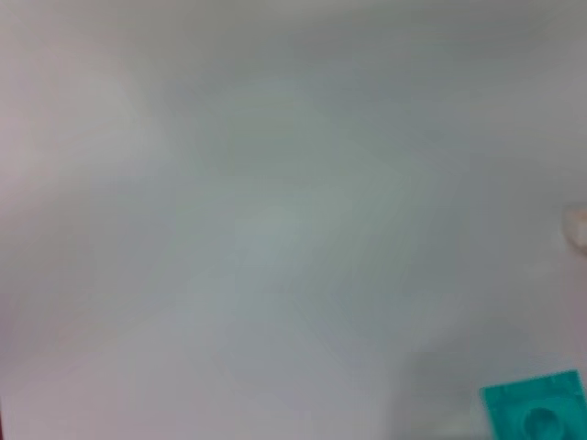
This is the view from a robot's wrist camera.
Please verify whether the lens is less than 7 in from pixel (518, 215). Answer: no
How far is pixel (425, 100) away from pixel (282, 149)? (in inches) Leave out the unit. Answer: 2.6
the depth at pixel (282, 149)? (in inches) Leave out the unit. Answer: 9.8
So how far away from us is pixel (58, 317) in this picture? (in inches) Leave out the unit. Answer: 9.7
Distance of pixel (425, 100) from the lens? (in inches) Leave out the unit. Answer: 9.6
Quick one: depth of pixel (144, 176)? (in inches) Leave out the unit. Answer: 10.1
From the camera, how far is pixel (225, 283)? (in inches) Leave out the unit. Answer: 9.3
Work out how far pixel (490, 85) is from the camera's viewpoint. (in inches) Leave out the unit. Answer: 9.5
